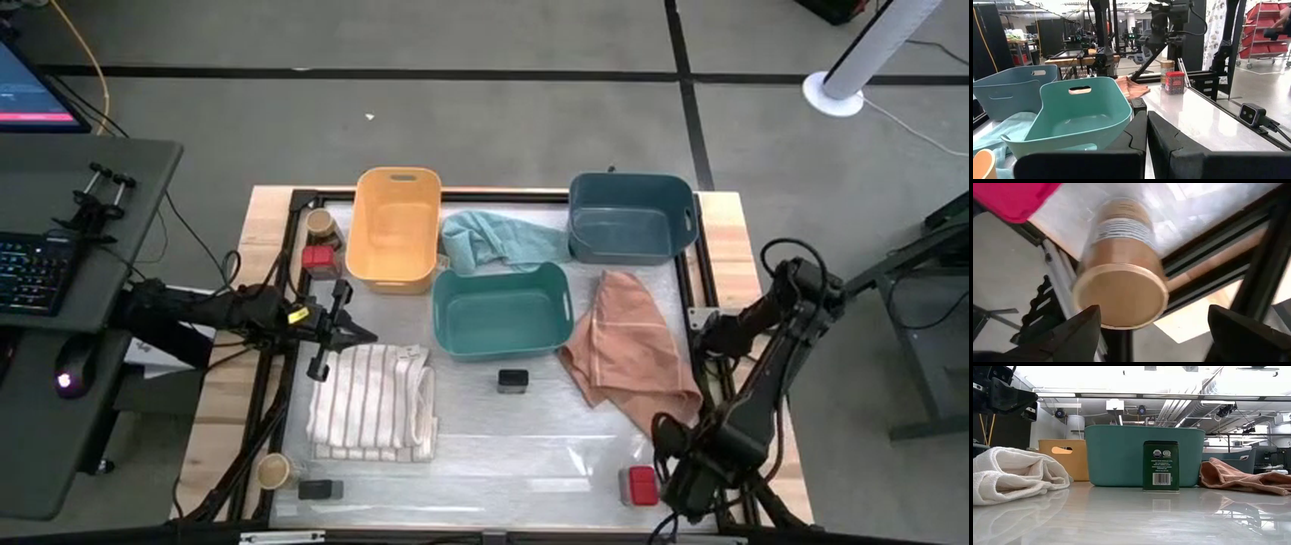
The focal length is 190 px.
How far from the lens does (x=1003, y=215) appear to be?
12.0cm

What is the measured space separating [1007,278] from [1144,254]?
1.402 metres

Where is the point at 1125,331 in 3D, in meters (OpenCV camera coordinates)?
(-0.008, 0.065, 0.209)

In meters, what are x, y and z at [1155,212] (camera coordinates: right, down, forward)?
(0.025, -0.062, 0.203)

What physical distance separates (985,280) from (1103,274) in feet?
4.884

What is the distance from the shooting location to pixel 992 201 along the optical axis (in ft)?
0.374

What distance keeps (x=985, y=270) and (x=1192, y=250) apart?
1.400 m

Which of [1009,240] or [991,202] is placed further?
[1009,240]

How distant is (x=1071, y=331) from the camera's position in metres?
0.072

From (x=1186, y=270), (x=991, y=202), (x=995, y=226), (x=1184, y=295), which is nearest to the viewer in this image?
(x=991, y=202)

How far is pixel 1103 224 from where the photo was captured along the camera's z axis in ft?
0.471

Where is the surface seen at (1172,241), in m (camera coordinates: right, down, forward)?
(0.048, -0.036, 0.225)

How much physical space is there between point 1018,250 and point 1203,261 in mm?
1177

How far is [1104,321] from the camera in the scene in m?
0.138

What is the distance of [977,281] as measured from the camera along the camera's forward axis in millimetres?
1275

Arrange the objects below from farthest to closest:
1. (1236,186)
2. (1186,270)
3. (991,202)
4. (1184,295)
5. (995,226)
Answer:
(995,226)
(1184,295)
(1186,270)
(1236,186)
(991,202)

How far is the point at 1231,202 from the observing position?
7.70 inches

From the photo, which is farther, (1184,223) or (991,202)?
(1184,223)

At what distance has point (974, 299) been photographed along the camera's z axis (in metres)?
1.382

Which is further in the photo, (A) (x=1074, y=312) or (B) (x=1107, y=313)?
(A) (x=1074, y=312)

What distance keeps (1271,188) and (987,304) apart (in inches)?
68.35

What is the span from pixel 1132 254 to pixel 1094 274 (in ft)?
0.082

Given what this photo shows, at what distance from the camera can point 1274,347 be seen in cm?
6.0
